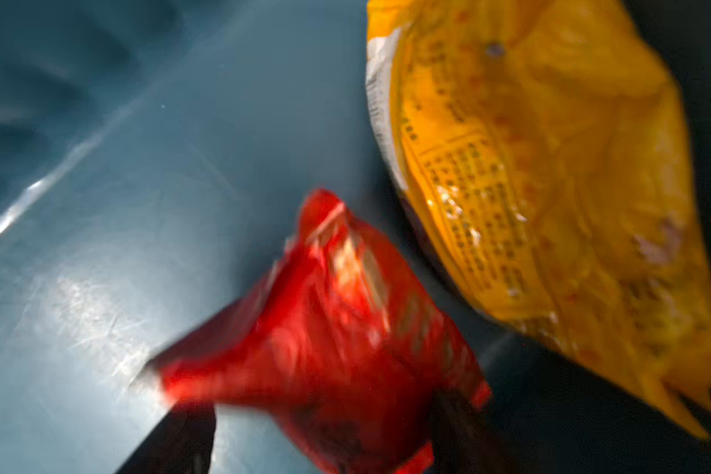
How should the jaws travel relative to themselves to get to the red bag at (337, 347) in millimeters? A rough figure will do.
Answer:
Right 2 mm, up 24 mm and back 4 mm
Give the lateral move that would center the gripper on the orange-yellow bag at (527, 103). [millimeters] A rough figure will do.
Answer:
Right 36 mm
How far ahead of the fingertips is the orange-yellow bag at (527, 103), measured along the gripper's pointing direction in millimeters? A rough figure will do.
Answer:
6 mm
